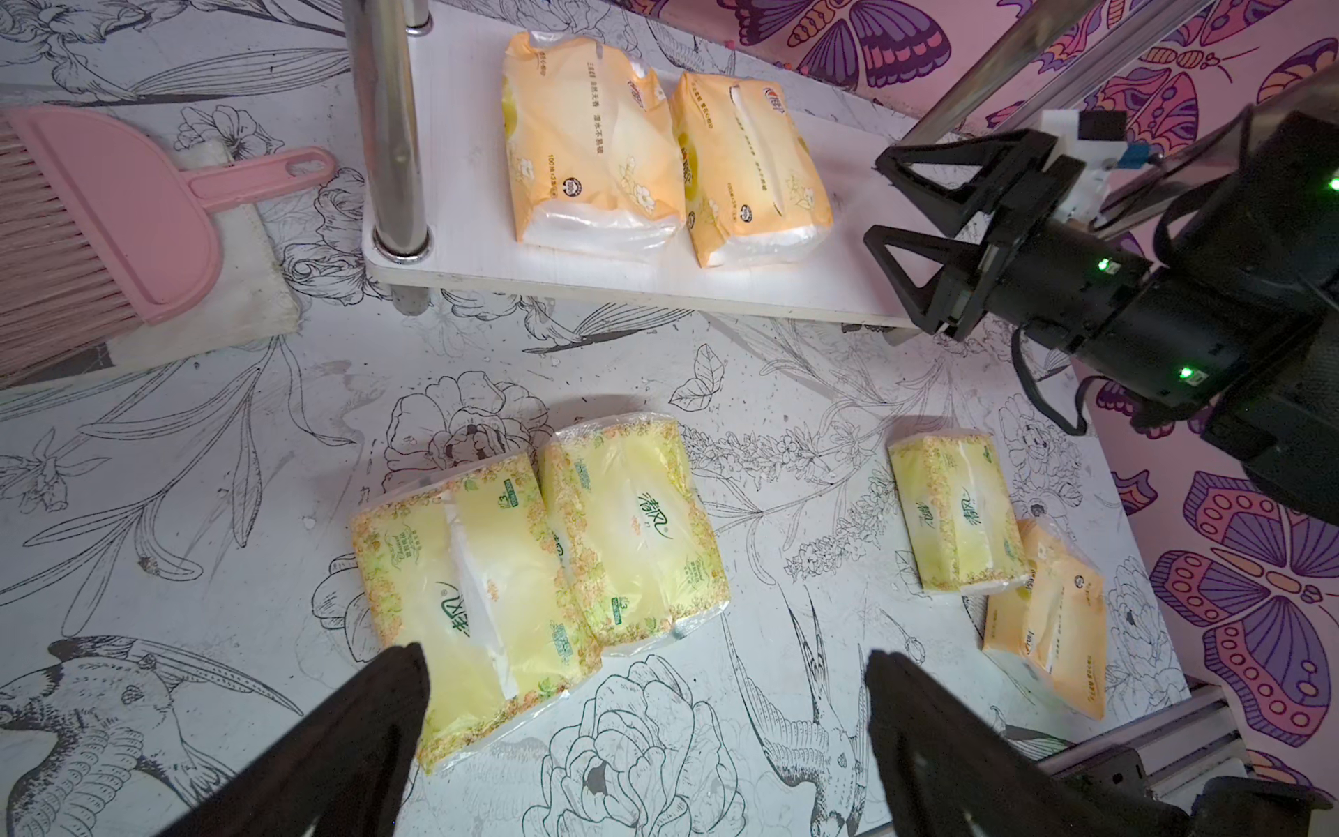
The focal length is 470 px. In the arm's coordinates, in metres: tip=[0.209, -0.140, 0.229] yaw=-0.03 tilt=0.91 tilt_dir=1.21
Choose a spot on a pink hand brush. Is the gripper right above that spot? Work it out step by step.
Pink hand brush: pixel (109, 239)
Where the gripper would land: (519, 632)
Gap right in the image: about -0.230 m
Gap up in the image: about 0.184 m
Image right, in the arm's axes = (cos(yaw), sin(yaw)) = (cos(-0.03), sin(-0.03)) = (1.000, -0.030)
Image up, in the arm's axes = (-sin(yaw), cos(yaw)) = (0.030, 1.000)
Move = gap right * image right + gap up * image up = -0.230 * (1.000, -0.030) + 0.184 * (0.030, 1.000) = (-0.224, 0.191) m
Goal = tip + move = (0.209, -0.140) + (-0.224, 0.191) = (-0.015, 0.051) m
Distance to move = sqrt((-0.224)^2 + 0.191^2) = 0.294 m
Lined up (within 0.02 m)? 0.294 >= 0.02, so no
